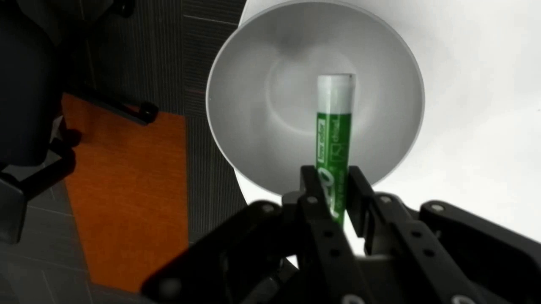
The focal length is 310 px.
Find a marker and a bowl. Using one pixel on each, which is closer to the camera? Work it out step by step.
Marker: at (333, 139), depth: about 15.8 cm
Bowl: at (241, 114), depth: about 31.5 cm
Depths: 15.8 < 31.5
Closer: marker
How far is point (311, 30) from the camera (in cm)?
26.4
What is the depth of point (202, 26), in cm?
101.2
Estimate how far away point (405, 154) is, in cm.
25.7
